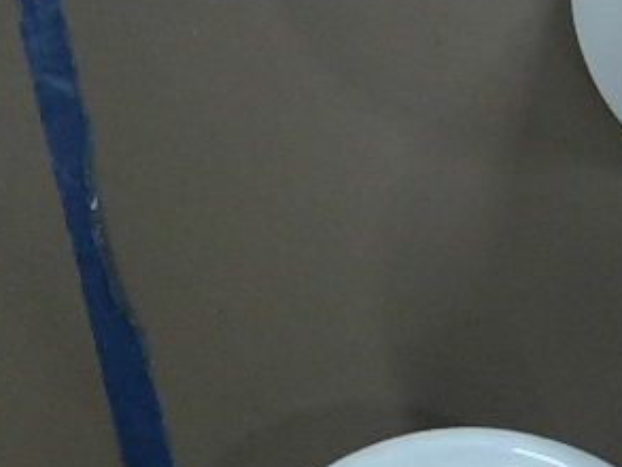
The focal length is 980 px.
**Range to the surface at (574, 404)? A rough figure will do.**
21 centimeters

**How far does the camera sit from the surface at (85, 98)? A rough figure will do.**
22 centimeters

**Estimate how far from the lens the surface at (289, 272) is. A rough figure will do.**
21 centimeters

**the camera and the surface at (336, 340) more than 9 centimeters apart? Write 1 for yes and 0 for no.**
1

